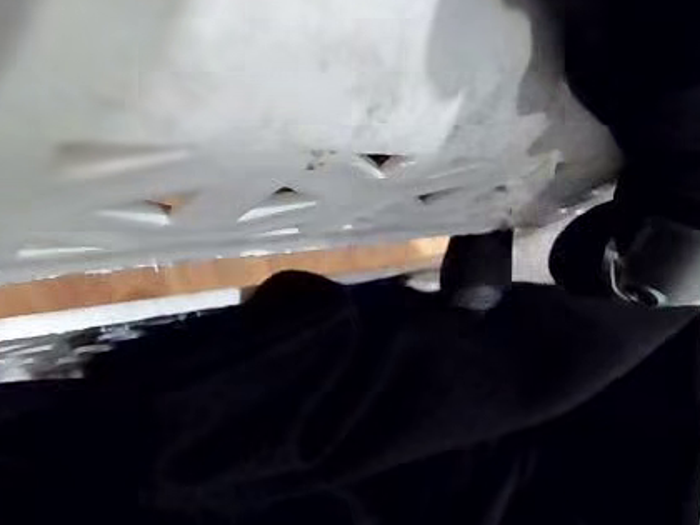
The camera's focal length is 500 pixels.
How far back from the lens is point (302,170)? Report lengths in centimetres. Round it. Just the number. Answer: 7
distance from camera to point (245,32)? Report lengths in centimetres. Round it. Just the number. Answer: 5
Can you estimate how far point (457,159) is from point (245,32)? Report lengths in centimetres. Round it. Just the number. Answer: 4
Taking depth into account, what's the distance between point (557,165) and point (249,174)? Report lengths in centimetres. Round it. Just the number. Answer: 5
What's the distance to point (557,165) from the camera position? Report lengths in centimetres. Round it. Just the number. Answer: 8
